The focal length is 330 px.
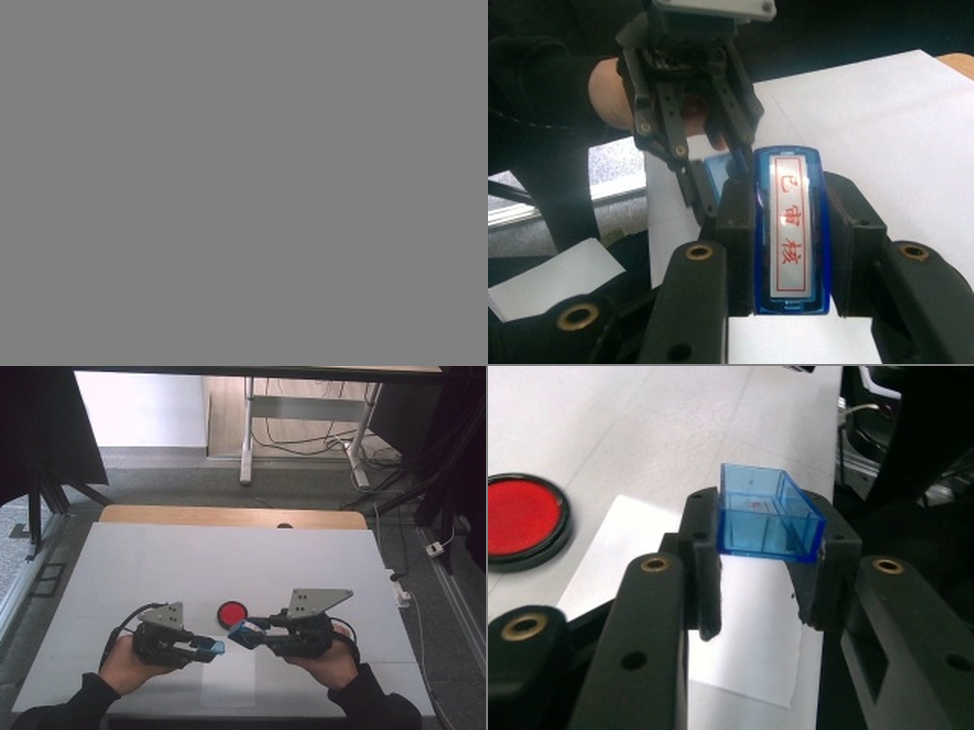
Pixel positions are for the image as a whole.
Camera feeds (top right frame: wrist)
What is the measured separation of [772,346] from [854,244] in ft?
0.68

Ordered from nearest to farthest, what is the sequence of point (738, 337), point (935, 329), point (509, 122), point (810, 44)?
point (935, 329), point (738, 337), point (509, 122), point (810, 44)

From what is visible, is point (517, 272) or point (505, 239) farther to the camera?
point (505, 239)

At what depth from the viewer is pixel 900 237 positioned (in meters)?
0.29

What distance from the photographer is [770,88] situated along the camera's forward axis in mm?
520

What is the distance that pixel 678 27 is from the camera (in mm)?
172

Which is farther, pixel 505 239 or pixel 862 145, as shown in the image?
pixel 505 239

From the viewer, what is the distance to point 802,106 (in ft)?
1.55

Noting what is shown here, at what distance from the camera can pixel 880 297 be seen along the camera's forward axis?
0.07 meters

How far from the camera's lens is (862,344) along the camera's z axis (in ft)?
0.77

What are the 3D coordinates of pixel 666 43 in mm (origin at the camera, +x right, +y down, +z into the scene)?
(-35, -76, 183)

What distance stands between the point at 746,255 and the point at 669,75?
0.485 ft

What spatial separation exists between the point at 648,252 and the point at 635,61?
0.852 ft

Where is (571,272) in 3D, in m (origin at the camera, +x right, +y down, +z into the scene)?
(-0.161, 0.091, 0.345)

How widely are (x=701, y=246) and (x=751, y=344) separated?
8.19 inches

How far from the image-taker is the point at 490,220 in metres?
1.35

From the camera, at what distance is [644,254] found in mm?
394
